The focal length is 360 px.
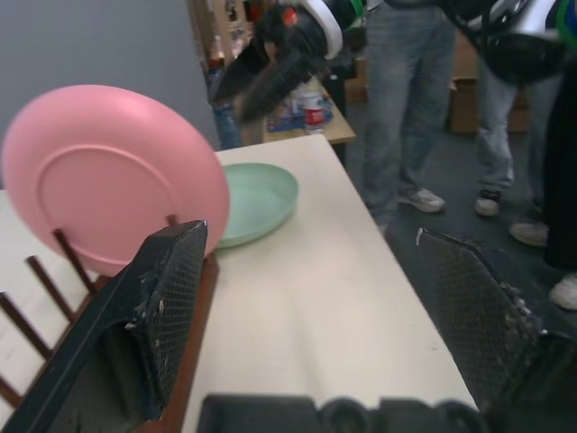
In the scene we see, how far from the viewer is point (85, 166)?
23.7 cm

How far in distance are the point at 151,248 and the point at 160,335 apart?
19 millimetres

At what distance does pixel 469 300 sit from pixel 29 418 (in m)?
0.083

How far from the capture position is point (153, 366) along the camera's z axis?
0.065 m

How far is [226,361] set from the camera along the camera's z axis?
0.280 m

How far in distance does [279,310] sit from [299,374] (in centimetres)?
6.5

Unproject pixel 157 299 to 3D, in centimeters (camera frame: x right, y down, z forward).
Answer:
(-2.4, 1.5, 6.5)

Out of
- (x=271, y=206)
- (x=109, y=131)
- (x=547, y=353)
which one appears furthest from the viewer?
(x=271, y=206)

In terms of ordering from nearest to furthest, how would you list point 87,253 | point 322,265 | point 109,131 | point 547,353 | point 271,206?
point 547,353
point 109,131
point 87,253
point 322,265
point 271,206

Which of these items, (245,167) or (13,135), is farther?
(245,167)

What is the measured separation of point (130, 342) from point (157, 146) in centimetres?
19.4

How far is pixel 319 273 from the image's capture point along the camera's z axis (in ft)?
1.127

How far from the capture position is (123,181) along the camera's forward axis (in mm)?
245

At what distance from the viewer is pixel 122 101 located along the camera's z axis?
22.5cm

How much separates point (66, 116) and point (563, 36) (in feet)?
1.191

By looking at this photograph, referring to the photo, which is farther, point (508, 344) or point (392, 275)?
point (392, 275)

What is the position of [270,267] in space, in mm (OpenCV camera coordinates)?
(-17, 49, 360)

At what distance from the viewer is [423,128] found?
1.283 metres

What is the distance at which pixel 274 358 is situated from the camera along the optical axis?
0.275 metres

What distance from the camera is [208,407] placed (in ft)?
0.165

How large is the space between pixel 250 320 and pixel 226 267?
0.254 feet

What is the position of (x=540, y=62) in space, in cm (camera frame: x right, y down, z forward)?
(20.6, -12.8, 28.5)

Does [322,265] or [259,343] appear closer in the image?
[259,343]
